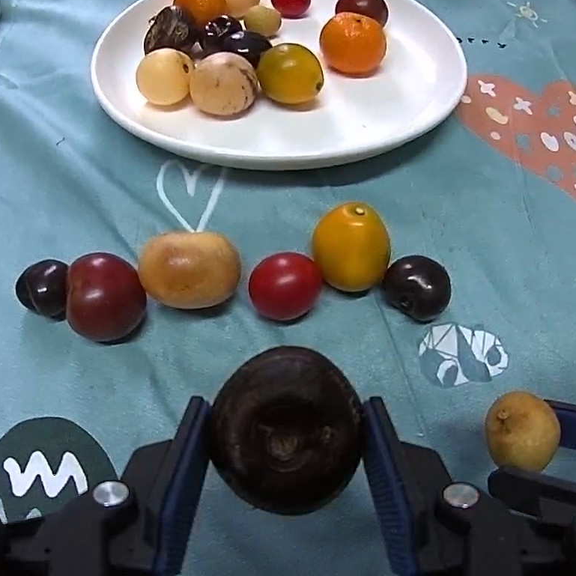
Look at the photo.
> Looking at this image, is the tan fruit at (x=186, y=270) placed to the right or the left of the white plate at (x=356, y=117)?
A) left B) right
A
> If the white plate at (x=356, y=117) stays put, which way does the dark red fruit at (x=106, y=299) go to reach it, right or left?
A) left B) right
B
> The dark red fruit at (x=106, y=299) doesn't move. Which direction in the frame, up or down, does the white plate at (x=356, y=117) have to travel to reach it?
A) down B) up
A
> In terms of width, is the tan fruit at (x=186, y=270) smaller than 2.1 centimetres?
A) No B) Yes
A
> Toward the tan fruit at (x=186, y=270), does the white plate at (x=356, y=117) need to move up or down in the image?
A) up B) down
B
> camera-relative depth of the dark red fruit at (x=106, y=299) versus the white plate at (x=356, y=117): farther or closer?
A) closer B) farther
A
